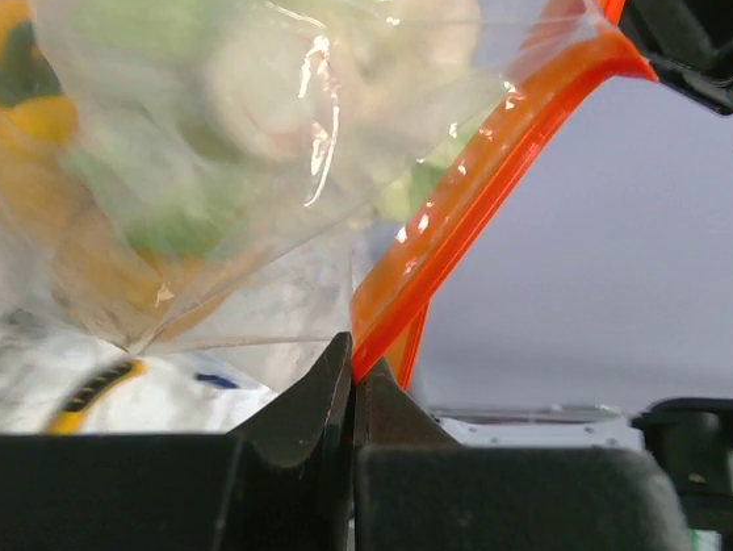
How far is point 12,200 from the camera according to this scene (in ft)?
0.979

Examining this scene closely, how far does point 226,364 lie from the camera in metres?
0.424

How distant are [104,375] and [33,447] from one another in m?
0.350

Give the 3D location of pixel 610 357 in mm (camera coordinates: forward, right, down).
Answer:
(758, 366, 122)

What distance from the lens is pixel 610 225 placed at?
0.653 m

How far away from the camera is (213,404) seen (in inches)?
17.57

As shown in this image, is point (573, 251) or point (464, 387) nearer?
point (573, 251)

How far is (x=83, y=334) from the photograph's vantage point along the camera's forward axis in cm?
34.0

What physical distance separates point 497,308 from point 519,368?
12.4 centimetres

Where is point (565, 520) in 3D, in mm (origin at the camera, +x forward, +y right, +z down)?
(30, 12, 15)

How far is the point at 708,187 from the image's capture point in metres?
0.585

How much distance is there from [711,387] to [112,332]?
2.537 ft

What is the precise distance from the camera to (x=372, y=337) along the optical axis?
0.381ft

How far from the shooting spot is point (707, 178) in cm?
58.0

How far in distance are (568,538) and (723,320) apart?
782 millimetres

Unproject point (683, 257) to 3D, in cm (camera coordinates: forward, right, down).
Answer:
(63.8, 40.1, -2.3)

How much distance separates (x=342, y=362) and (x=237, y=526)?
0.080m

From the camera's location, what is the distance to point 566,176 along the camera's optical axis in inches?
25.15

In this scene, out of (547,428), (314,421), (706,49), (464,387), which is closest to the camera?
(314,421)

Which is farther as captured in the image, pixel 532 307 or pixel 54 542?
pixel 532 307

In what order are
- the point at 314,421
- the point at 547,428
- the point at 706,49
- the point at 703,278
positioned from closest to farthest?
the point at 314,421 < the point at 706,49 < the point at 547,428 < the point at 703,278

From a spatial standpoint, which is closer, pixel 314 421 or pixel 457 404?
pixel 314 421

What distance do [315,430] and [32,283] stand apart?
0.996 feet
